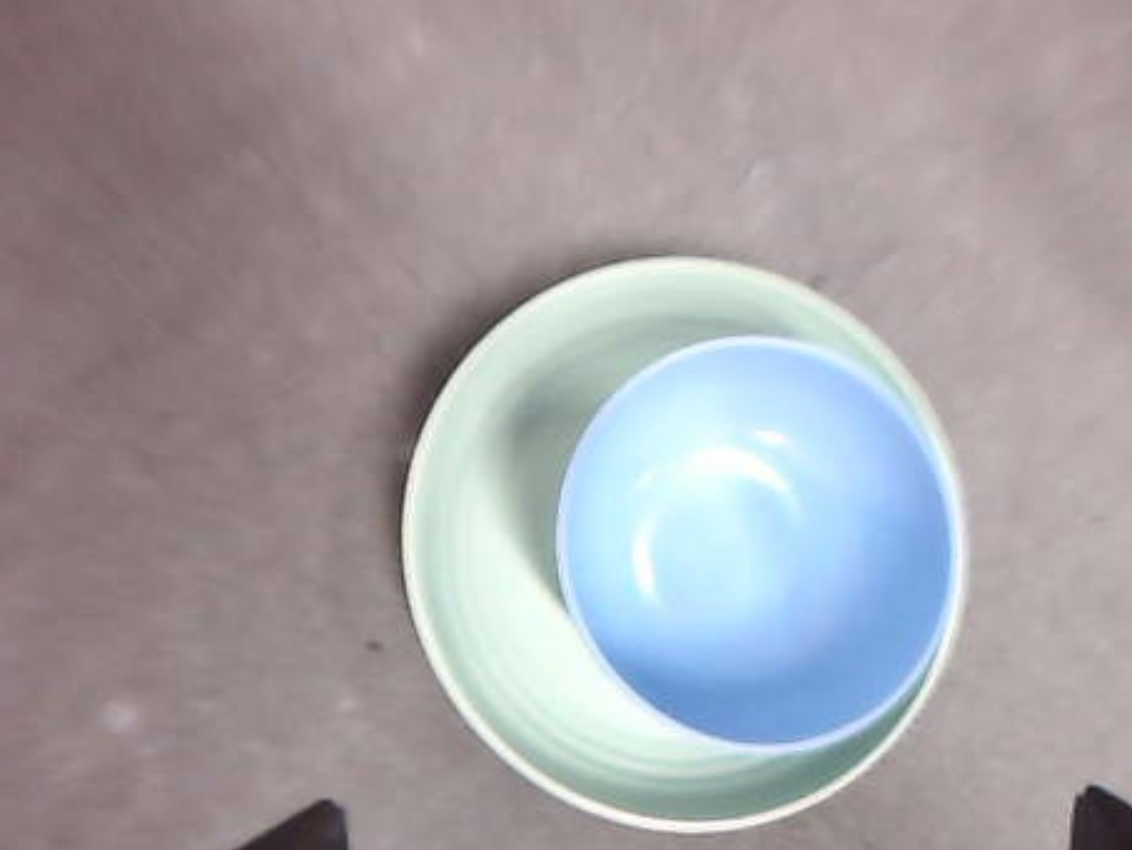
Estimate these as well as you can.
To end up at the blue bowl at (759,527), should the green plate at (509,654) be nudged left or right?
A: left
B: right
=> B
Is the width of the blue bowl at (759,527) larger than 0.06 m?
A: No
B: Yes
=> B
